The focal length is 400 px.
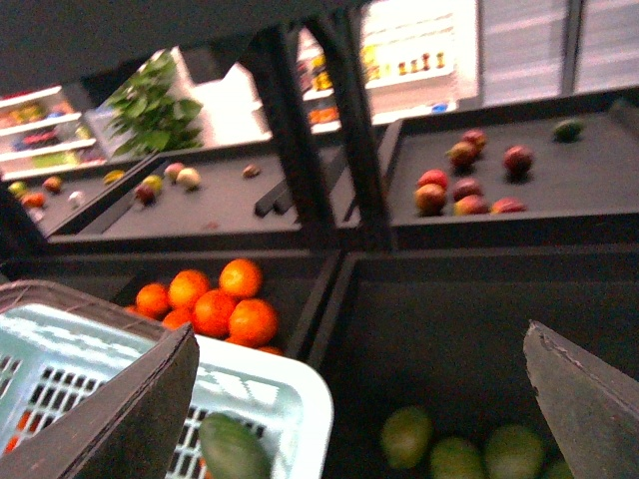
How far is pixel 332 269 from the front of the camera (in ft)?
2.80

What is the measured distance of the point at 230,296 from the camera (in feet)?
2.94

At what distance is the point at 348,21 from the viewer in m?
0.64

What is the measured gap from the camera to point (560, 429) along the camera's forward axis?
88 mm

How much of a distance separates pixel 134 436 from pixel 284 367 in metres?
0.23

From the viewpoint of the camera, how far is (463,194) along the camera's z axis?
3.376ft

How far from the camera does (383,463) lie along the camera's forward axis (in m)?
0.54

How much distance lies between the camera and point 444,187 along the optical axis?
1.09m

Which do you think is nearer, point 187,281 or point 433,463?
point 433,463

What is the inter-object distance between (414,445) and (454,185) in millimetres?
776

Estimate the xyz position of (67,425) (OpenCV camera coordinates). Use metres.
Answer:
(-0.042, 0.030, 0.066)

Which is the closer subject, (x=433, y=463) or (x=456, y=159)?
(x=433, y=463)

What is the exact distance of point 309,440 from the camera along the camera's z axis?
0.880 ft

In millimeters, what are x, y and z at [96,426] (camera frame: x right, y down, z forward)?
(-36, 30, 64)

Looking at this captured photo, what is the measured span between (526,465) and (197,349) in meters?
0.52

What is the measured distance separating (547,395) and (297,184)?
2.568 ft

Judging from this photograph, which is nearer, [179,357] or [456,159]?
[179,357]

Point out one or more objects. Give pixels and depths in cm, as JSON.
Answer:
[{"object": "avocado", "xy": [231, 448], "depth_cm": 34.0}]
